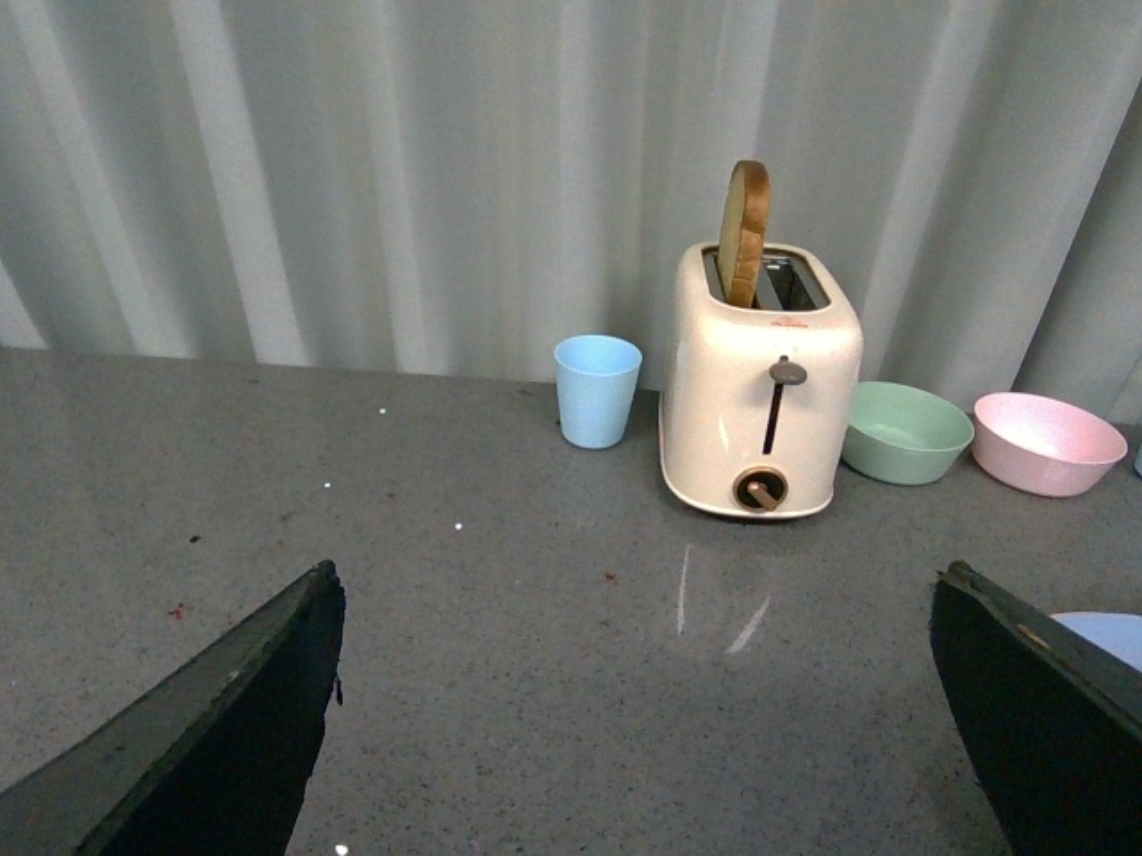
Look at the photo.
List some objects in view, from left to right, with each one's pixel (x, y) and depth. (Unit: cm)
1. light blue cup: [596, 375], 60.3 cm
2. bread slice: [748, 198], 51.7 cm
3. cream toaster: [755, 400], 49.9 cm
4. green bowl: [896, 434], 69.2 cm
5. pink bowl: [1030, 443], 67.6 cm

